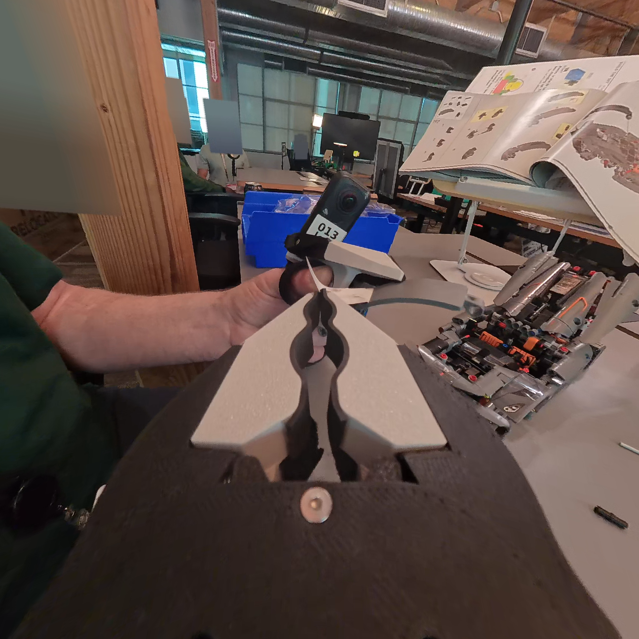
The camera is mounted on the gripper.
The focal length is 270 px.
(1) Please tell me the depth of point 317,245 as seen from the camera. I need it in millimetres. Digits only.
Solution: 203
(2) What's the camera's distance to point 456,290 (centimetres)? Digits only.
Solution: 13.5
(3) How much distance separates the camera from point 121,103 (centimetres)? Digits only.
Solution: 46.6
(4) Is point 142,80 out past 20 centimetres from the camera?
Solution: yes
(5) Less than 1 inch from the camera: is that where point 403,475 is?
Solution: no
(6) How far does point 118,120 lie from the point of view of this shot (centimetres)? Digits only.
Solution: 47.7
